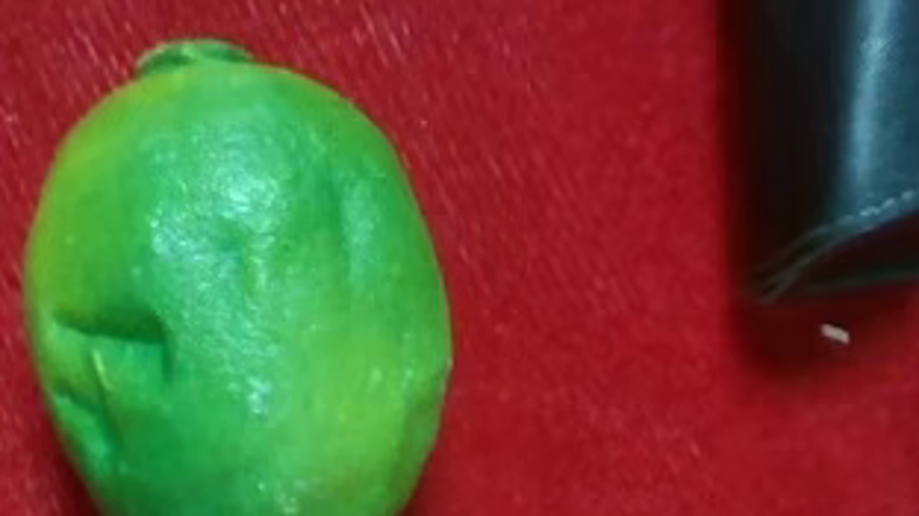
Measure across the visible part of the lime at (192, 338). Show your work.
Physical size ≈ 6.0 cm
Endpoints: (45, 395), (430, 248)
Size in the image = √((430 − 45)² + (395 − 248)²) = 412 px
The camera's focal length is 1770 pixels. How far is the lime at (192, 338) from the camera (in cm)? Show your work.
Distance from the camera = focal length × physical size ÷ size in the image = 1770 × 6.0 ÷ 412 = 25.8 cm
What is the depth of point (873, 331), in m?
0.310
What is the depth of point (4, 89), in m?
0.305
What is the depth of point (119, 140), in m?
0.246
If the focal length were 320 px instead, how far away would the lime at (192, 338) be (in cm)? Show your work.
Distance from the camera = focal length × physical size ÷ size in the image = 320 × 6.0 ÷ 412 = 4.7 cm
